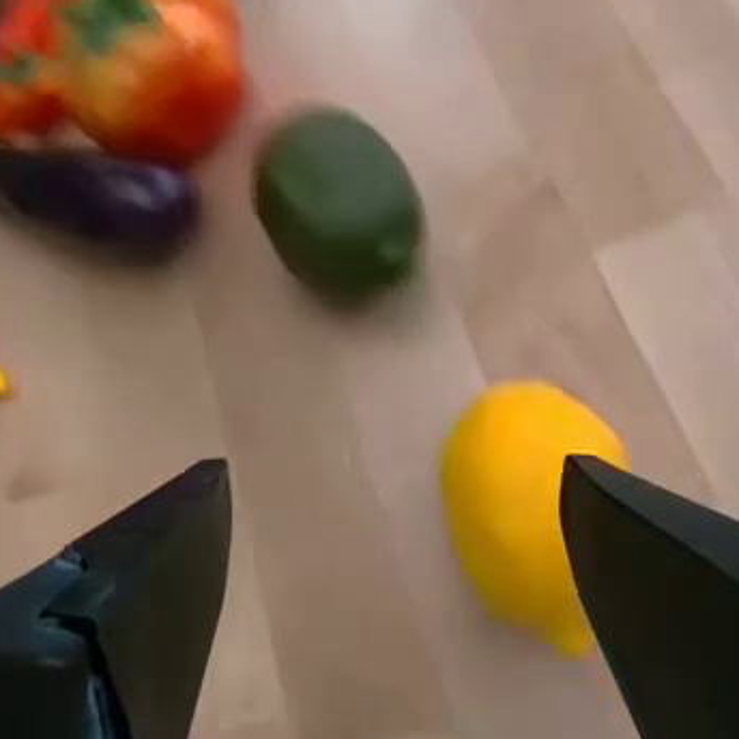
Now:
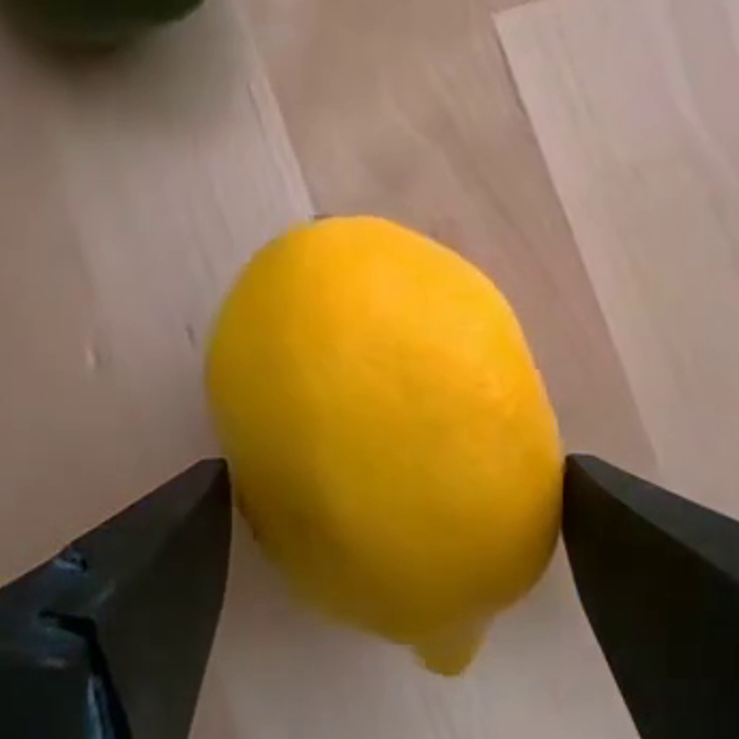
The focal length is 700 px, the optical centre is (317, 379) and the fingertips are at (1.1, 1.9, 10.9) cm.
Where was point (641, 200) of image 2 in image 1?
[706, 364]
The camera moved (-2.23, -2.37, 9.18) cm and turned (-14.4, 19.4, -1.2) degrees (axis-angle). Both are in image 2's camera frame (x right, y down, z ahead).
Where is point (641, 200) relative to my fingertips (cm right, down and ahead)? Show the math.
Same point in image 1: (706, 364)
Lens distortion: small
Corrected for the turn = (706, 364) rotated by (14.4, -19.4, 1.2) degrees = (445, 199)
Parallax in x = 445 - 641 = -196 px
Pixels from centre = 445 - 317 = 128 px
Depth = (focal length * move right - pixels from centre * move ahead) / parallax = (700 * (-2.23) - 128 * 9.18) / (-196) = (-1561 - 1175.04) / (-196) = -2736.04 / (-196) = 14.0 cm
Right of the camera = (x - centre x) * depth / focal length = (641 - 317) * 14.0 / 700 = 6.5 cm
Down from the camera = (y - centre y) * depth / focal length = (200 - 379) * 14.0 / 700 = -3.6 cm
From the fingertips = (right, down, depth) - fingertips = (6.5, -3.6, 14.0) - (1.1, 1.9, 10.9) = (5.4, -5.5, 3.1) cm
Is that point where the fingertips would close? no
